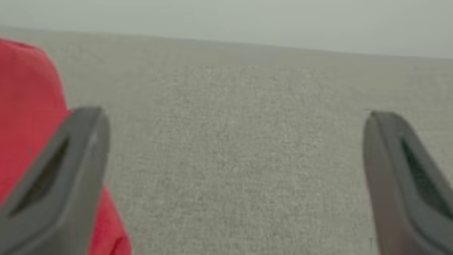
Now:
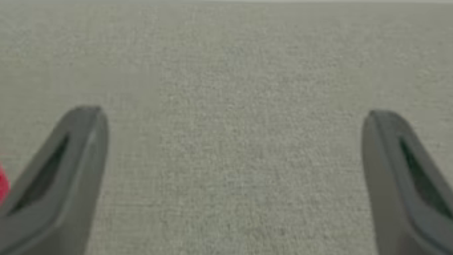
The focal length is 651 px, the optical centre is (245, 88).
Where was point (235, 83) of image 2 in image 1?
[336, 141]
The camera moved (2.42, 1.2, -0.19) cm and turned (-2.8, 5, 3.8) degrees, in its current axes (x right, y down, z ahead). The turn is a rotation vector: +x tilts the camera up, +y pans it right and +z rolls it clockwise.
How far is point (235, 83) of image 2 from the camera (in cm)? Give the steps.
Same point in image 1: (336, 141)
Lens distortion: small
Corrected for the turn = (336, 141) rotated by (2.8, -5, -3.8) degrees = (281, 105)
Parallax in x = 281 − 235 = 46 px
Pixels from centre = 281 − 245 = 36 px
Depth = (focal length × move right − pixels from centre × move ahead) / parallax = (651 × 2.42 − 36 × (-0.19)) / 46 = (1575.42 − (-6.84)) / 46 = 1582.26 / 46 = 34.4 cm
